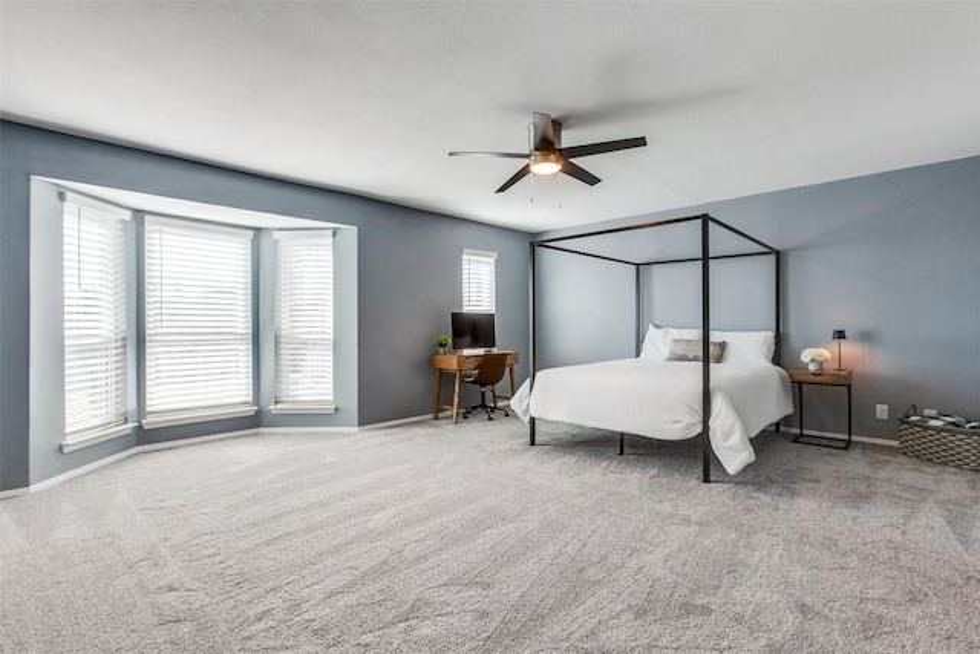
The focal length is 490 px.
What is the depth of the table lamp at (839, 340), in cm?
434.4
